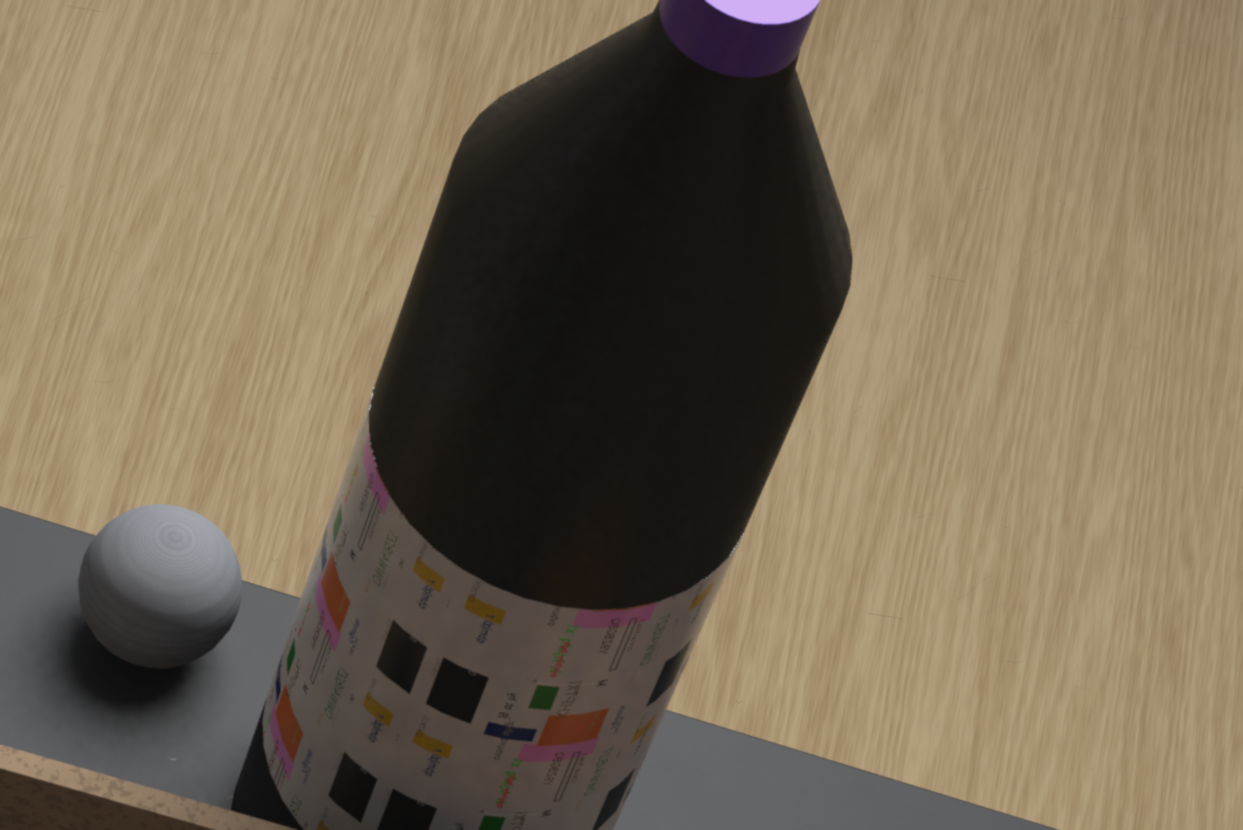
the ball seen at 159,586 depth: 1.30 metres
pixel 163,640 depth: 1.31 metres
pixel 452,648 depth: 1.19 metres
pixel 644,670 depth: 1.21 metres
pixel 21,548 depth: 1.35 metres
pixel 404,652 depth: 1.20 metres
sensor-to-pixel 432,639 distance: 1.20 metres
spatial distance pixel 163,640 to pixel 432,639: 0.13 metres
